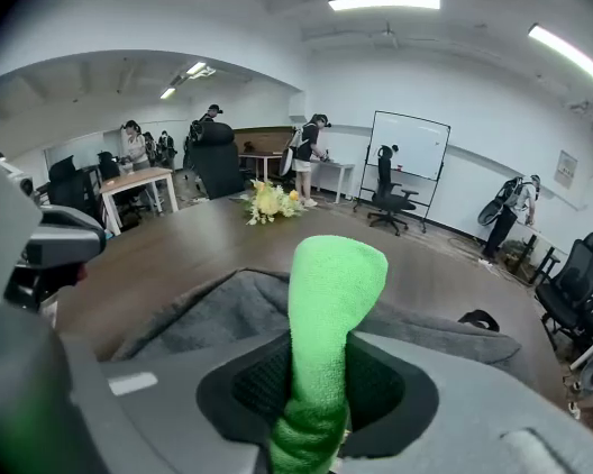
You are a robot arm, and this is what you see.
Is the camera closer to the point at (382,100) than to the point at (425,114)? (Y/N) N
Let me know whether the point at (393,203) is farther from the camera than 1 m. (Y/N) Y
Quick one: depth of the point at (329,110)? 2.76 m
Depth estimate for the point at (251,124), please. 4.01 m
Say how much deeper the point at (266,99) sits than the point at (348,215). 0.88 m
